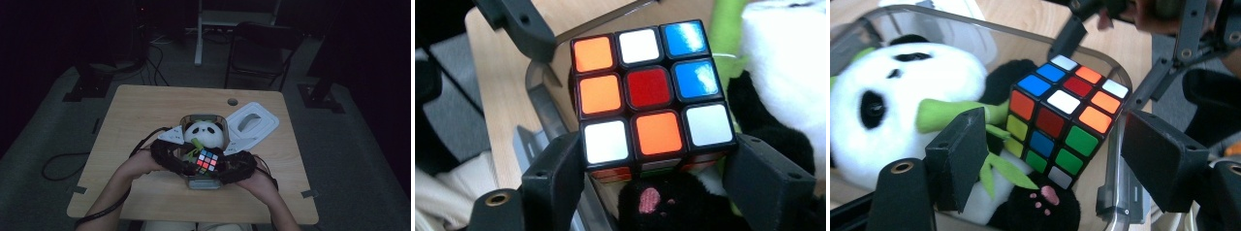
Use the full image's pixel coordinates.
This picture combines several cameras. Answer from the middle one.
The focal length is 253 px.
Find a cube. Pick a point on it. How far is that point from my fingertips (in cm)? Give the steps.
Where the fingertips would meet: pixel (649, 153), depth: about 11.2 cm
Cube: pixel (647, 87), depth: about 8.3 cm
Ahead = object depth - fingertip depth = 8.3 - 11.2 = -2.9 cm
Right of the fingertips: about -0.3 cm
Down from the fingertips: about -2.3 cm
Total distance = sqrt(ahead^2 + right^2 + down^2) = sqrt((-2.9)^2 + (-0.3)^2 + (-2.3)^2) = 3.7 cm
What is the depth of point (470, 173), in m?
0.34
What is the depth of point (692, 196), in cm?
10.8
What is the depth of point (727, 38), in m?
0.13
